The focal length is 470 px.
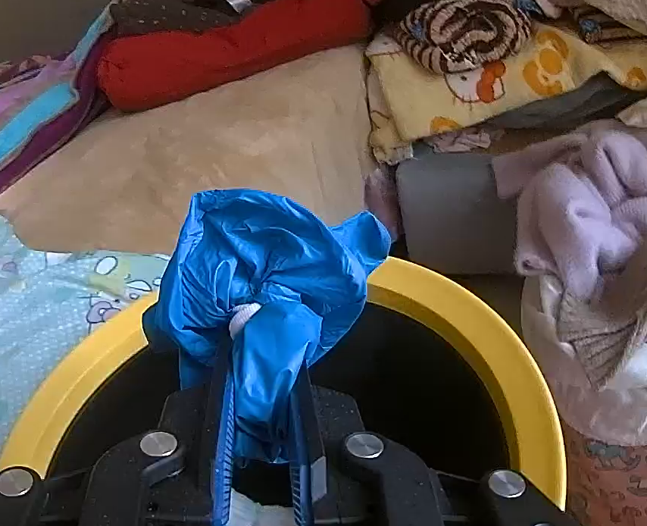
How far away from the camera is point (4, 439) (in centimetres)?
24.0

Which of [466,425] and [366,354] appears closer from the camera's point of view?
[466,425]

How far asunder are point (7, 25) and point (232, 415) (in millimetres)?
2057

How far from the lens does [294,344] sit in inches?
4.26

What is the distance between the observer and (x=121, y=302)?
0.341 meters

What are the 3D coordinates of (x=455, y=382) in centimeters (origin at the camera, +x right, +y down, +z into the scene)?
(6.5, 5.8, 21.6)

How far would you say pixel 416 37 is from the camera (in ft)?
2.128

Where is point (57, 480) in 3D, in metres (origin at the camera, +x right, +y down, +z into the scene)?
(-0.047, 0.041, 0.068)

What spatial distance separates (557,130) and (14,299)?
29.26 inches

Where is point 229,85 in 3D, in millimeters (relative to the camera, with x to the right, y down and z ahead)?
(-150, -292, 714)

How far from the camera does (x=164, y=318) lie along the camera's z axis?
0.394ft

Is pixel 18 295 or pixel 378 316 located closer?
pixel 378 316

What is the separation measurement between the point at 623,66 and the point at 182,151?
64.6cm

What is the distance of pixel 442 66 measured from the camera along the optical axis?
0.634m

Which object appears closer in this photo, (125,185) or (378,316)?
(378,316)

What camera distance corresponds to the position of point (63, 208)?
0.527 m

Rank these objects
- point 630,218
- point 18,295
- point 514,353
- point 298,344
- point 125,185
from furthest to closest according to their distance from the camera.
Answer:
1. point 125,185
2. point 630,218
3. point 18,295
4. point 514,353
5. point 298,344

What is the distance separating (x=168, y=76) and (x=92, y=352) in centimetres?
60.9

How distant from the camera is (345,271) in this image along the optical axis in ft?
0.397

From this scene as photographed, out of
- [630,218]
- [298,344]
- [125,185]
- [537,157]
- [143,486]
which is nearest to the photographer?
[143,486]

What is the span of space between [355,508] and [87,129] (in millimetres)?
923

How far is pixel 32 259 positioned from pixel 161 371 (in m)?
0.242

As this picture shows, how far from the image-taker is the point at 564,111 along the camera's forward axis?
2.019ft
